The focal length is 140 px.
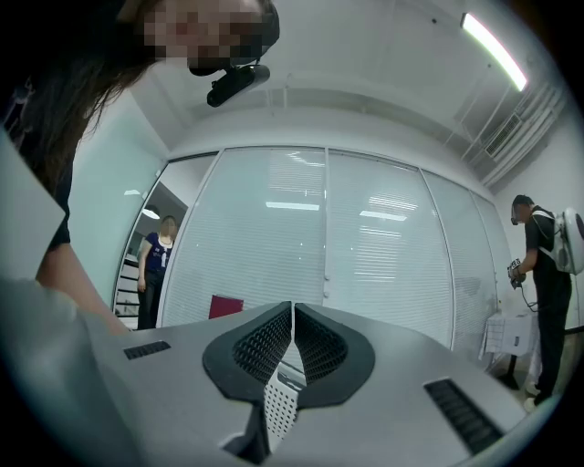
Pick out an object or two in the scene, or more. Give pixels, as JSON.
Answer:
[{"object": "basket", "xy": [279, 410]}]

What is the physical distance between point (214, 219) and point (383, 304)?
1.262 meters

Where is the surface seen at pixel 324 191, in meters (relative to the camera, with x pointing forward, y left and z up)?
(1.005, -0.238, 0.320)

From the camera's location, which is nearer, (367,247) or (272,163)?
(367,247)

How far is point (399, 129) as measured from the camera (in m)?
1.519

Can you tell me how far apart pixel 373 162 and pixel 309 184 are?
75.6 centimetres

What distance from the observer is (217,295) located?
2.385ft

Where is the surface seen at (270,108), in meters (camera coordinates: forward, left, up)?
(1.653, 0.336, 1.878)

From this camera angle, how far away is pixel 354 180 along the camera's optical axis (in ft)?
3.496

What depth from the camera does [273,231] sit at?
88.8 centimetres

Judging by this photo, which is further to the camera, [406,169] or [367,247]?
[406,169]

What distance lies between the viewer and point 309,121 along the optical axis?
1.469 meters

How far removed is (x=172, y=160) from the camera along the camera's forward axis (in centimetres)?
139.0

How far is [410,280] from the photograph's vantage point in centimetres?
72.4

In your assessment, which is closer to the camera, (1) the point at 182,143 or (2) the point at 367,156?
(2) the point at 367,156

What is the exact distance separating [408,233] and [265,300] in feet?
3.588

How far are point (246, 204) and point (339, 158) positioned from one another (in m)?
0.958

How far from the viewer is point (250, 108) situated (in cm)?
169.5
